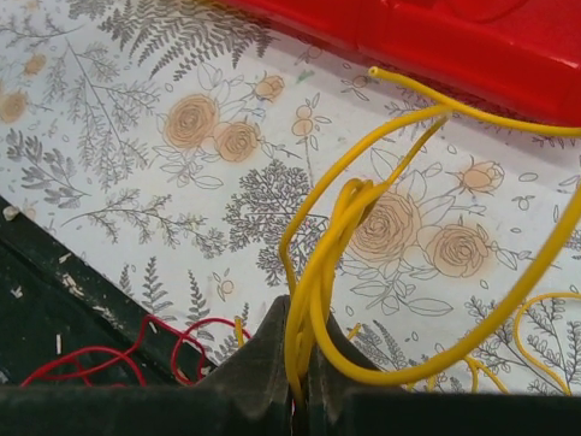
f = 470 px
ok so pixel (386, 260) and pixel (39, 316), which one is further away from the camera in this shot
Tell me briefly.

Pixel (39, 316).

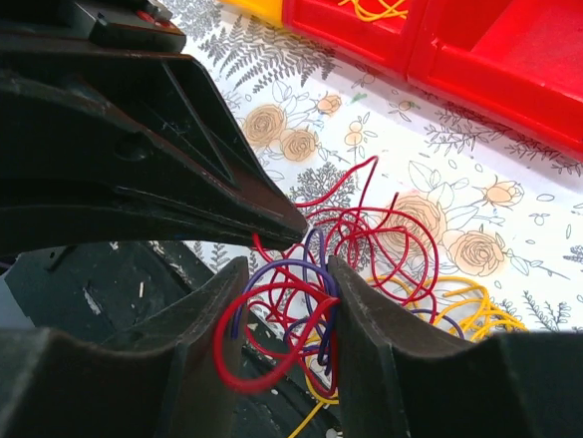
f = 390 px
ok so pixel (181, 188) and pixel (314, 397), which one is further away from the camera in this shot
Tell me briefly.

Pixel (314, 397).

